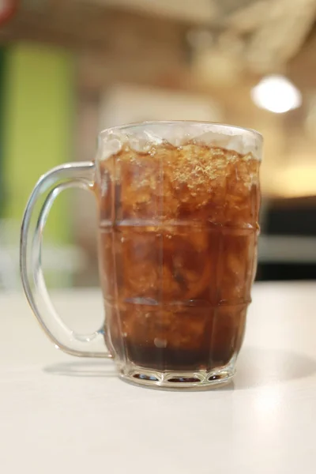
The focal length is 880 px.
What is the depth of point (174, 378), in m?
0.423
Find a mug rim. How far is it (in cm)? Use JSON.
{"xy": [182, 122], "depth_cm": 42.4}
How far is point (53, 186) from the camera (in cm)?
45.9
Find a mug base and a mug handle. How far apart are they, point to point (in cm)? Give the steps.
Mug base: at (178, 378), depth ~ 42.3 cm
Mug handle: at (34, 259), depth ~ 45.6 cm
Gap in the image plane ~ 9.3 cm
Depth gap = 45.6 - 42.3 = 3.3 cm
Straight-line distance = sqrt(gap in the image plane**2 + depth gap**2) = sqrt(9.3**2 + 3.3**2) = 9.9 cm
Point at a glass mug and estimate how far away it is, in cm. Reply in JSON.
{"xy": [163, 250], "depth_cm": 42.3}
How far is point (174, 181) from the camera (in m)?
0.423
